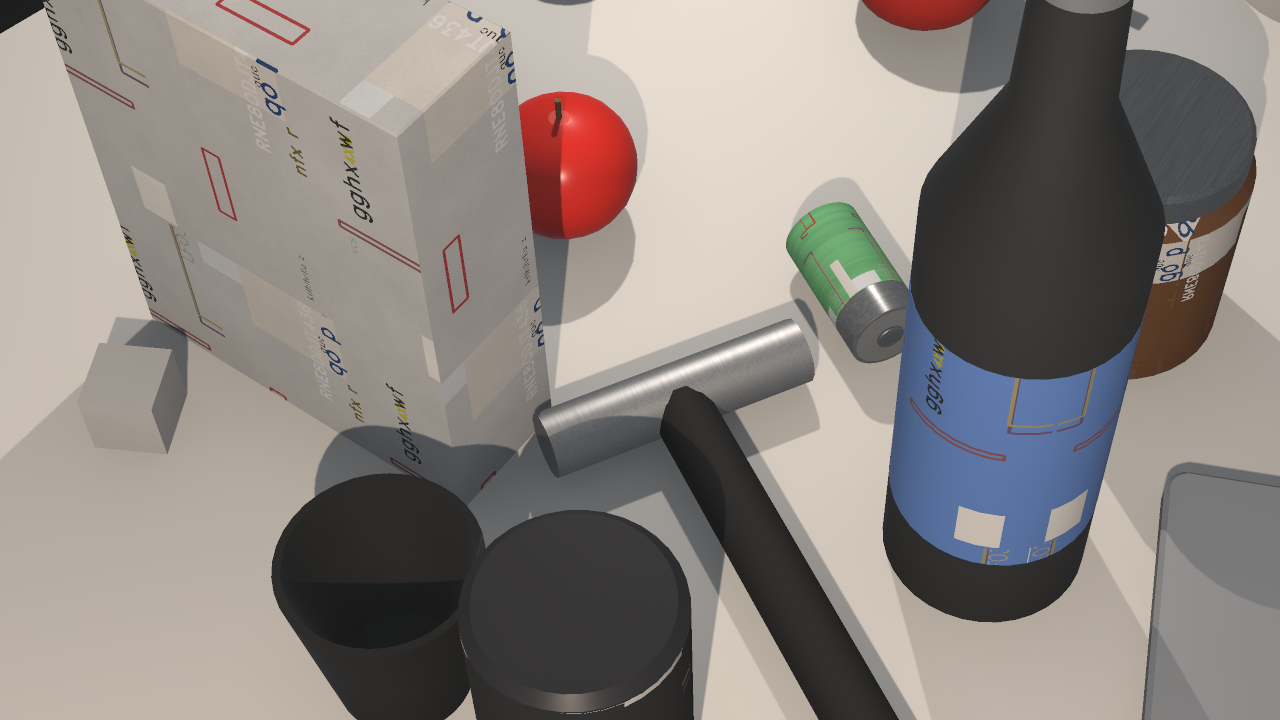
In camera coordinates, the cup @ (x=381, y=592) has a depth of 77.5 centimeters.
The segment joining pixel (x=390, y=684) and the cup @ (x=381, y=592) has a length of 6.5 centimeters.
The camera depth at the block @ (x=132, y=398) is 81.8 centimeters.
From the lens, the hammer @ (x=729, y=493) is about 78.8 centimeters away.
Measured from the camera, the box @ (x=329, y=209) is 71.2 centimeters away.
